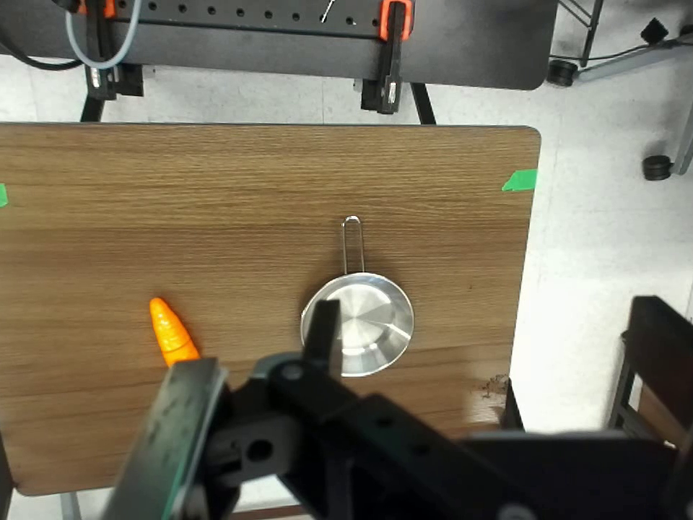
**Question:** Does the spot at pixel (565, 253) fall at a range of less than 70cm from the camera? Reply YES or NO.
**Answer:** NO

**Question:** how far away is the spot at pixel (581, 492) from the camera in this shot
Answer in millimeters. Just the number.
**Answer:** 81

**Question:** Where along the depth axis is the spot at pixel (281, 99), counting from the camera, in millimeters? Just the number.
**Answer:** 1166

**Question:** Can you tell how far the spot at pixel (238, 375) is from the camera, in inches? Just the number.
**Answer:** 25.8

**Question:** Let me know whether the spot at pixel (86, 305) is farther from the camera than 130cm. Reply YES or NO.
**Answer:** NO

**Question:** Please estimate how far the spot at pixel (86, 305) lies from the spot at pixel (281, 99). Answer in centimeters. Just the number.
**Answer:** 70.4

